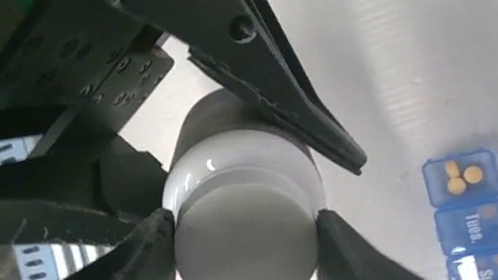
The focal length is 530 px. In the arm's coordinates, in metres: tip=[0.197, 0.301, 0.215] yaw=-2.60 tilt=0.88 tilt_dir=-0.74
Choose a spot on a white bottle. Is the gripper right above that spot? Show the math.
White bottle: at (242, 194)
Spot straight below the gripper: (247, 218)
Error right in the image ~ 0.003 m
Error up in the image ~ 0.009 m
Image right, in the arm's axes = (cos(yaw), sin(yaw)) = (cos(-2.60), sin(-2.60)) = (-0.857, -0.516)
Image up, in the arm's axes = (-sin(yaw), cos(yaw)) = (0.516, -0.857)
Move = error right * image right + error up * image up = 0.003 * (-0.857, -0.516) + 0.009 * (0.516, -0.857) = (0.002, -0.009) m
Target = tip + move = (0.197, 0.301) + (0.002, -0.009) = (0.199, 0.292) m
Distance to move = sqrt(0.002**2 + (-0.009)**2) = 0.009 m
Lined up (within 0.02 m)? 0.009 < 0.02, so yes
